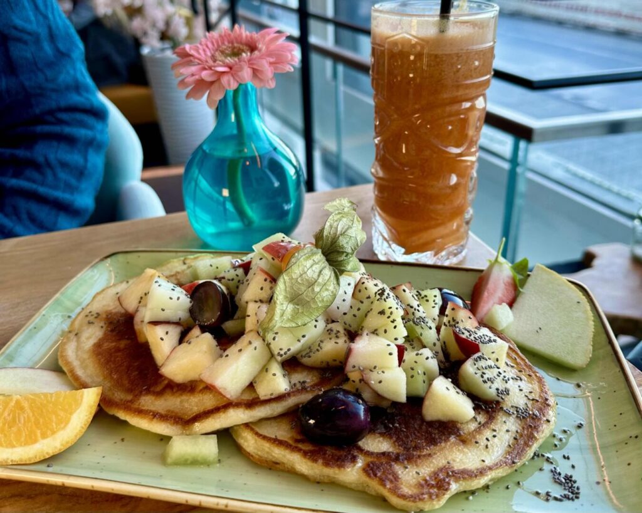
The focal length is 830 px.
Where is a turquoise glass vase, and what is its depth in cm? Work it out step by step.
Location: (242, 178)
Opposite edges: (242, 84), (242, 250)
Span in the image = 250 − 84 = 166 px
Physical span ≈ 9.3 cm
Depth = focal length × physical span ÷ span in the image = 830 × 9.3 ÷ 166 = 46.5 cm
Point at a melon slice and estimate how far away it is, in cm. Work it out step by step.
Location: (553, 319)
Opposite edges: (528, 278), (581, 368)
Span in the image = √((581 − 528)² + (368 − 278)²) = 104 px
Physical span ≈ 4.9 cm
Depth = focal length × physical span ÷ span in the image = 830 × 4.9 ÷ 104 = 39.1 cm
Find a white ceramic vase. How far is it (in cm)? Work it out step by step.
Location: (175, 107)
Opposite edges: (152, 48), (192, 152)
Span in the image = √((192 − 152)² + (152 − 48)²) = 111 px
Physical span ≈ 15.1 cm
Depth = focal length × physical span ÷ span in the image = 830 × 15.1 ÷ 111 = 112.9 cm
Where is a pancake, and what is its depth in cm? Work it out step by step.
Location: (155, 394)
Opposite edges: (60, 347), (295, 407)
Span in the image = √((295 − 60)² + (407 − 347)²) = 243 px
Physical span ≈ 10.4 cm
Depth = focal length × physical span ÷ span in the image = 830 × 10.4 ÷ 243 = 35.5 cm
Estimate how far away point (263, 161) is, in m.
0.461
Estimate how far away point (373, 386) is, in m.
0.339
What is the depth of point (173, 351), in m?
0.360
